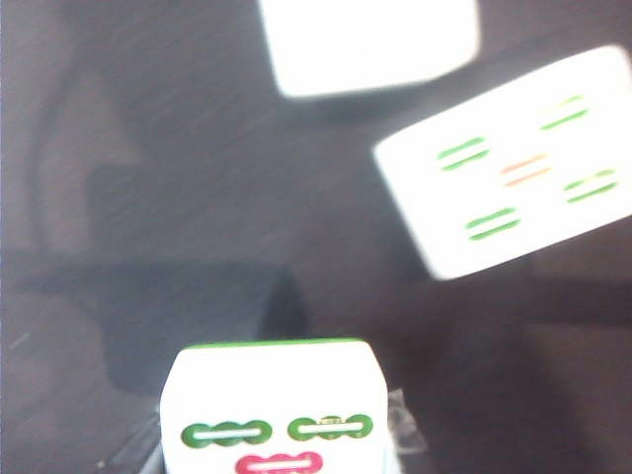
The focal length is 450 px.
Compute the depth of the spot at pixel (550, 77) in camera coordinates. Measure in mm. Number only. 89
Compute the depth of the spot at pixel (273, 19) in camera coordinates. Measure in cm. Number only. 11
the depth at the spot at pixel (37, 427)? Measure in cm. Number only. 14
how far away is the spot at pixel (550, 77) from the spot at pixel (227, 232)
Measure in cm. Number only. 8
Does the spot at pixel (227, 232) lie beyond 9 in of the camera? No.
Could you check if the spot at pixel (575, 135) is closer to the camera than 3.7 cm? No.
